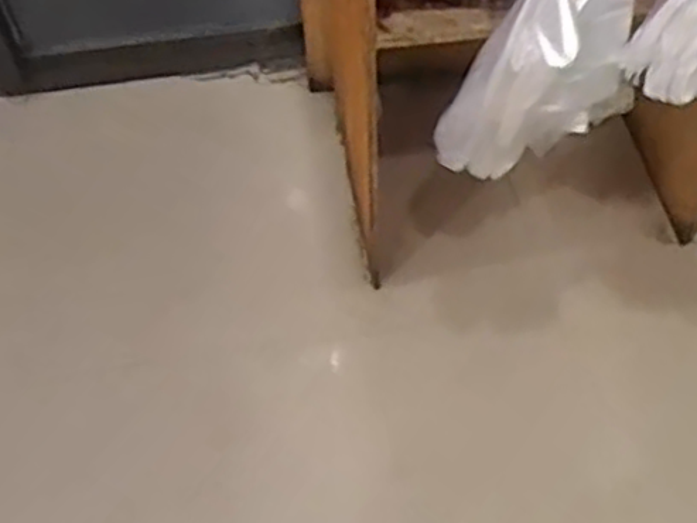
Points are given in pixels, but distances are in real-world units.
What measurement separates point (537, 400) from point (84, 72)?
3.909 feet

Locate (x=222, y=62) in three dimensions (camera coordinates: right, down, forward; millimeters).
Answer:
(-281, -447, 2006)

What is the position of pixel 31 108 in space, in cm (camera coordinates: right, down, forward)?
(-68.1, -33.2, 195.9)

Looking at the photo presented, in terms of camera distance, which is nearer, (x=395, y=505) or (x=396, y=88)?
(x=395, y=505)

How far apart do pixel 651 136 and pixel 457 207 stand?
0.42 m

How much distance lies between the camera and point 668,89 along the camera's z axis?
1.18 m

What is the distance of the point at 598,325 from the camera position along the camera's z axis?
1.47 m

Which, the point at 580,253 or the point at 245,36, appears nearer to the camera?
the point at 580,253

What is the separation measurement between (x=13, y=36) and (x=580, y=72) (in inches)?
60.27

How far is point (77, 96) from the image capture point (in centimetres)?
194.5

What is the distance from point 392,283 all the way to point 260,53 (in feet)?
2.34

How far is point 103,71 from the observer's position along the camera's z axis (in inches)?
76.70

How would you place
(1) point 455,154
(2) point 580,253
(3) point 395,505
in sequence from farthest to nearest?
(2) point 580,253
(3) point 395,505
(1) point 455,154

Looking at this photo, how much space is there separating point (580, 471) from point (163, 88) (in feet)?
4.10

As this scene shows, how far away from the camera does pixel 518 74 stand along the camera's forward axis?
3.727 ft

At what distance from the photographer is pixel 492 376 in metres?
1.46

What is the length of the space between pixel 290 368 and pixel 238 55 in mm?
781

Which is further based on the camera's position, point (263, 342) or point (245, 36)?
point (245, 36)

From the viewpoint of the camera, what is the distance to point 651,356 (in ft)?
4.60

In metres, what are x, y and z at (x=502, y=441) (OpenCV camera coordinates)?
(0.245, 0.287, 1.401)

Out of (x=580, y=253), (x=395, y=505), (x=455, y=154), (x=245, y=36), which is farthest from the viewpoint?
(x=245, y=36)

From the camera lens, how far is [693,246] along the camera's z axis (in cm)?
166.1

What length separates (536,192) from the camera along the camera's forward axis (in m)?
1.77
